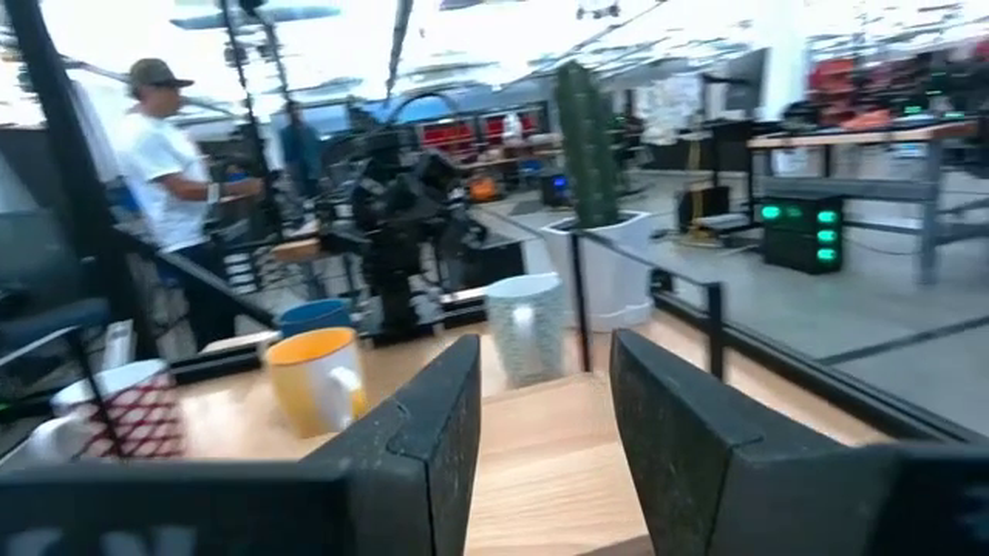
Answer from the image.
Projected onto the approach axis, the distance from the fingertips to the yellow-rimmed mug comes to 31.3 centimeters.
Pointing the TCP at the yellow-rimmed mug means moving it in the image down.
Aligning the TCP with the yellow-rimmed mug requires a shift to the left.
